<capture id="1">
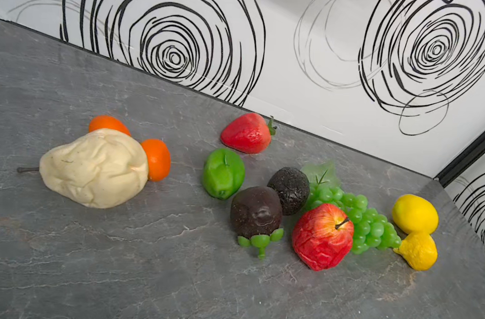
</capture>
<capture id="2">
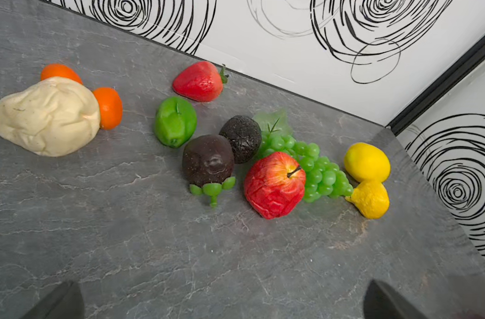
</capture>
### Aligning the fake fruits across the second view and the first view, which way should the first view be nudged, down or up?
up

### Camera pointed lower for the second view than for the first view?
yes

